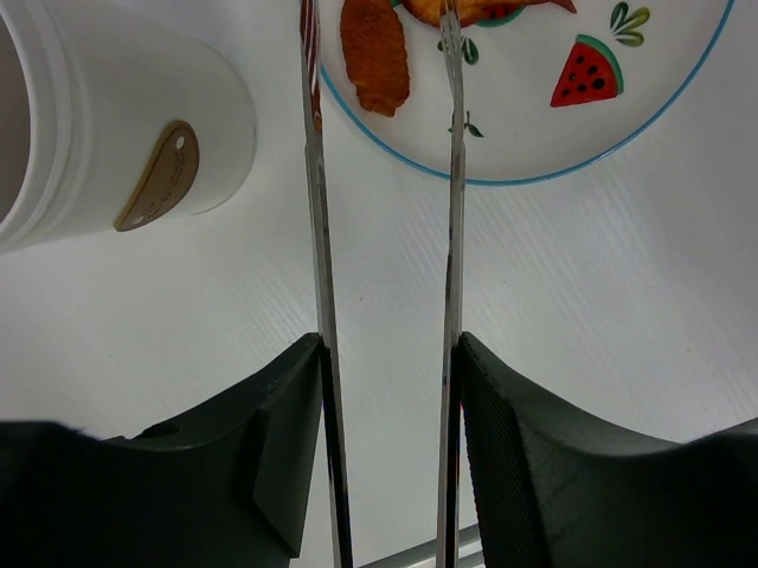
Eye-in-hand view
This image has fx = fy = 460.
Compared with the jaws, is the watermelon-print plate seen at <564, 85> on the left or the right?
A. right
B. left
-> A
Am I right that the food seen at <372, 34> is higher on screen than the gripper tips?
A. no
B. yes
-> B
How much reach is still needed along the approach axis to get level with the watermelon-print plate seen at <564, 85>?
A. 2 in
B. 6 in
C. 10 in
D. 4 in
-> B
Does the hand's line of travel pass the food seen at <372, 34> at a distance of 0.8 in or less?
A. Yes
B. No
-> B
